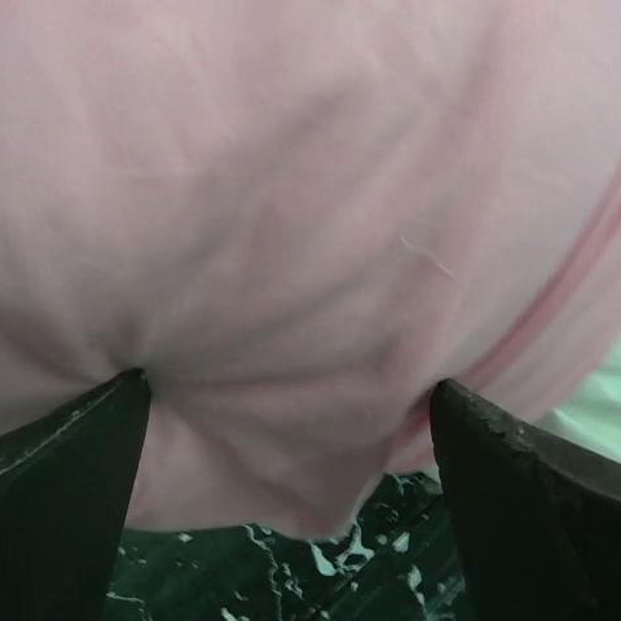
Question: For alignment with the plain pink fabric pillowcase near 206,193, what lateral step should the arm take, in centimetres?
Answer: It comes to 1.8 cm left.

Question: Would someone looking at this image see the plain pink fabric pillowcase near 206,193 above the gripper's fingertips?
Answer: Yes.

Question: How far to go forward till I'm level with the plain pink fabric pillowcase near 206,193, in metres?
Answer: About 0.024 m along the axis.

